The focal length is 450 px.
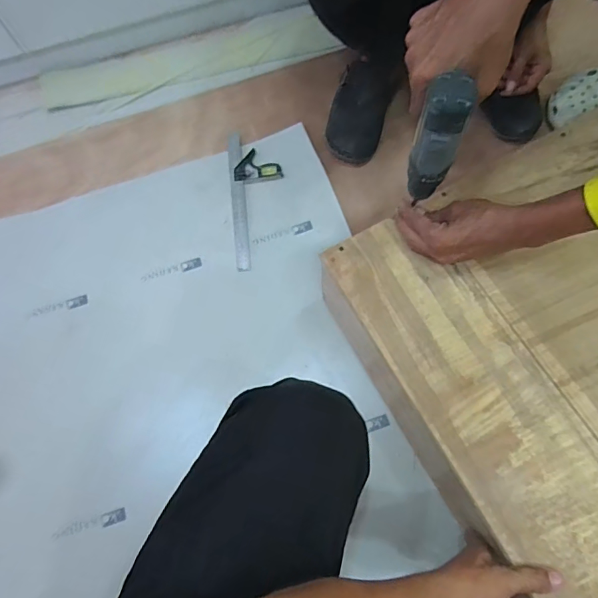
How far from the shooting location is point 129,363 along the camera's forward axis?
0.856m

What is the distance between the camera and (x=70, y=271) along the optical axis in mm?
846

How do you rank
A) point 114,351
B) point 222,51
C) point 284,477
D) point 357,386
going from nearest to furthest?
point 284,477, point 357,386, point 114,351, point 222,51

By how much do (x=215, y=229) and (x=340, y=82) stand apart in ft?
1.280

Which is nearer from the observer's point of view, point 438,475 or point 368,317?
point 368,317

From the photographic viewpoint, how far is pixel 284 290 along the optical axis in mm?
829

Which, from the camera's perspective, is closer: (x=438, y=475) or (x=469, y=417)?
(x=469, y=417)

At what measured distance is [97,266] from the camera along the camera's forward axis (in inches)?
33.26

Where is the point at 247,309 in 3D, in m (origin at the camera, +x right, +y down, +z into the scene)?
(-0.096, 0.020, 0.834)

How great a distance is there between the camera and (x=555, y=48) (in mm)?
1008

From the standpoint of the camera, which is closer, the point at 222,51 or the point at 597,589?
the point at 597,589

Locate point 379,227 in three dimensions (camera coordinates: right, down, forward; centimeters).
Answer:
(11.8, -10.4, 65.4)

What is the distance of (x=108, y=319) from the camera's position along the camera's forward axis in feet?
2.803

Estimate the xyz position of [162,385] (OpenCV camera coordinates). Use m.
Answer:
(-0.255, 0.160, 0.837)

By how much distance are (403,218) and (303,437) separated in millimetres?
341

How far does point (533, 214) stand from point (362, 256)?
218 millimetres

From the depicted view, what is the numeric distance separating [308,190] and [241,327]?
0.298 meters

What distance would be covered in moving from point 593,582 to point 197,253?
0.743 m

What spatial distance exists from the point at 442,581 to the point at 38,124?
3.746 ft

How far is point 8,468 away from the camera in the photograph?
0.770 meters

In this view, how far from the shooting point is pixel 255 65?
3.533 feet

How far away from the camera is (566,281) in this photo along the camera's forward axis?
0.604 metres

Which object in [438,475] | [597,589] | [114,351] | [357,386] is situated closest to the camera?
[597,589]
